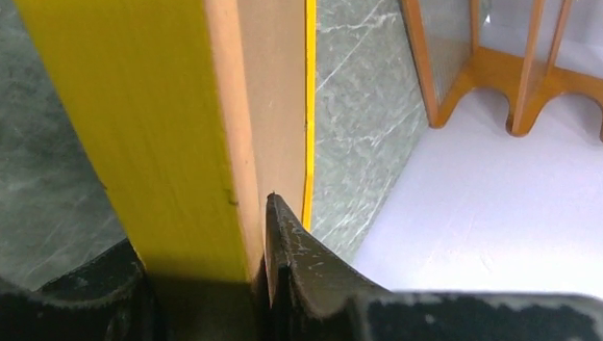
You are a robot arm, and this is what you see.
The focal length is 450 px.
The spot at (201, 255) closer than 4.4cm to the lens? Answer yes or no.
no
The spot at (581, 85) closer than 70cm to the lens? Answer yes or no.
no
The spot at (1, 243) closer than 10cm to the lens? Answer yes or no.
no
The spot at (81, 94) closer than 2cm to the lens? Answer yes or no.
no
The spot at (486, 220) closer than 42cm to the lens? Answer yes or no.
no
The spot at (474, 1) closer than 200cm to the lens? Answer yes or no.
yes
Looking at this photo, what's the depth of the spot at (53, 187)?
29.7cm
